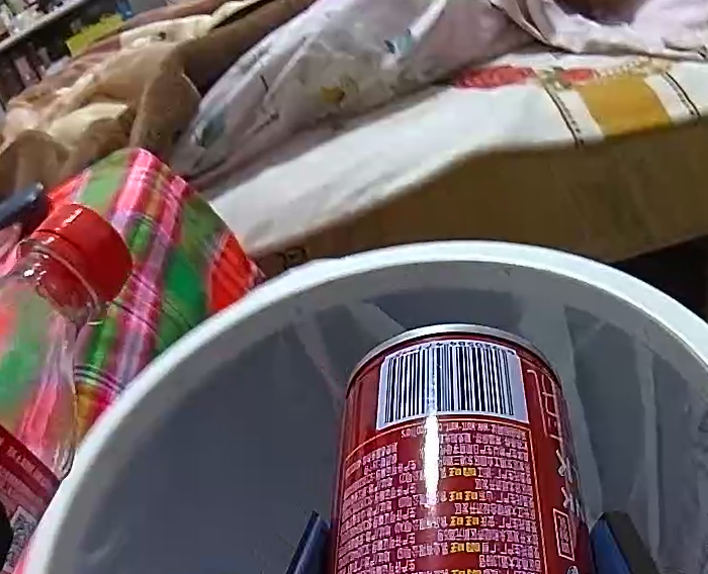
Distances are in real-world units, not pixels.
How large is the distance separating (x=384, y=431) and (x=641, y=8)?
2.622 feet

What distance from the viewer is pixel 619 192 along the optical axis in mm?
577

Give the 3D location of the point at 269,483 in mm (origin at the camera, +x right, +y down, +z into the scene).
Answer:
(-37, 81, 252)

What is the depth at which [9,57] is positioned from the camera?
214.0cm

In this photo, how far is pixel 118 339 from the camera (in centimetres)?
31.6

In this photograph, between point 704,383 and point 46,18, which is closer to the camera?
point 704,383

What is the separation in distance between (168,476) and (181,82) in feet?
1.688

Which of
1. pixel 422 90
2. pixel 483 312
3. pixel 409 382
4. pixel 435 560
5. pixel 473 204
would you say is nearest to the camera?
pixel 435 560

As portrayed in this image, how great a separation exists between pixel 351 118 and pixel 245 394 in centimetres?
50.2

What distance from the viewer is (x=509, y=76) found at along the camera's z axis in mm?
675

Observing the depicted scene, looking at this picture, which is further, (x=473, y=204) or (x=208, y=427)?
(x=473, y=204)

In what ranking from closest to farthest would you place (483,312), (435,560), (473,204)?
1. (435,560)
2. (483,312)
3. (473,204)

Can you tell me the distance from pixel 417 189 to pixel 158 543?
428 millimetres

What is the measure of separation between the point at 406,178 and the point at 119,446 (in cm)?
42.1

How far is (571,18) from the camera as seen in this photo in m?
0.728

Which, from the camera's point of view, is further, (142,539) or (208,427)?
(208,427)

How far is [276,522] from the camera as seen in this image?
25.2 cm

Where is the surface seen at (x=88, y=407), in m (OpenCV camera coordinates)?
(-0.123, 0.051, 0.264)

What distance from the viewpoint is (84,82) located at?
0.981 metres

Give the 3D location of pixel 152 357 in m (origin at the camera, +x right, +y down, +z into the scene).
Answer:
(-0.110, 0.035, 0.326)

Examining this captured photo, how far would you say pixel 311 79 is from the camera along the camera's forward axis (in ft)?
2.144

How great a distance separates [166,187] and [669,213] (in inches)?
19.00

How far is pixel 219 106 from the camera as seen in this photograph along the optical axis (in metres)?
0.641
